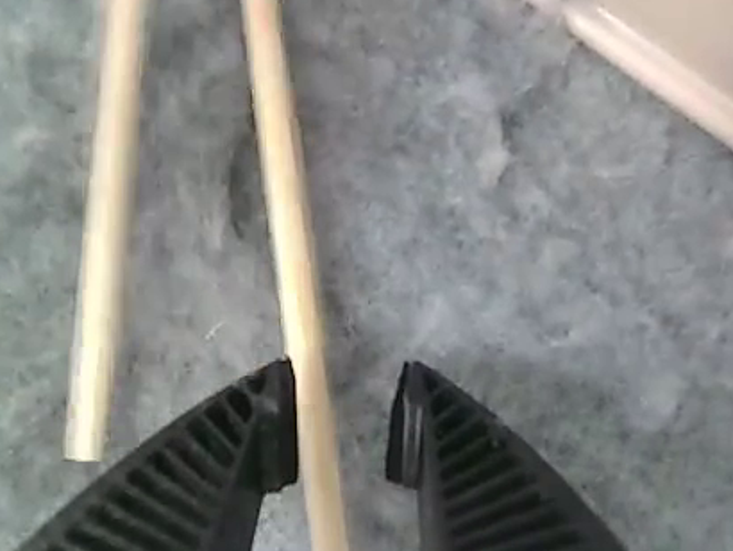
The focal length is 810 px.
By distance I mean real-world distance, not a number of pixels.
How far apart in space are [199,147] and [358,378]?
5.1cm

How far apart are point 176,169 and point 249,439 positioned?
2.30 inches

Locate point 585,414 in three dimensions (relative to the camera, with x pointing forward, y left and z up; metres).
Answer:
(0.143, -0.038, -0.024)

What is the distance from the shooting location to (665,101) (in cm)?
14.5

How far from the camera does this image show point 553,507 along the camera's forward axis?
0.330 feet

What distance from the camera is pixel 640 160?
14.6 centimetres

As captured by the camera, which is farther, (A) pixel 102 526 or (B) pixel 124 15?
(B) pixel 124 15

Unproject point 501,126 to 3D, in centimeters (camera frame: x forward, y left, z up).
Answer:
(14.7, -2.4, 2.7)

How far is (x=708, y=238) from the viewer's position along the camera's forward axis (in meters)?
0.144

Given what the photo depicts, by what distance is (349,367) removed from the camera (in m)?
0.145

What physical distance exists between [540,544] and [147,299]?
0.272 feet

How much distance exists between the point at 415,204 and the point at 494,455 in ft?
0.169

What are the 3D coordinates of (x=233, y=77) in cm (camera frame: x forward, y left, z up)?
(14.9, 2.5, 3.7)

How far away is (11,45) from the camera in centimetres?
15.1

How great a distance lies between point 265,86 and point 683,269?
0.262ft

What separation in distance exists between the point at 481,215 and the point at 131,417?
0.072 metres

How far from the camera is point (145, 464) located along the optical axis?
0.104m

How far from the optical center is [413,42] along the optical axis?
0.149m

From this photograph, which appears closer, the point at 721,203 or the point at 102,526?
the point at 102,526

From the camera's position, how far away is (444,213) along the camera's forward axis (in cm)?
14.6
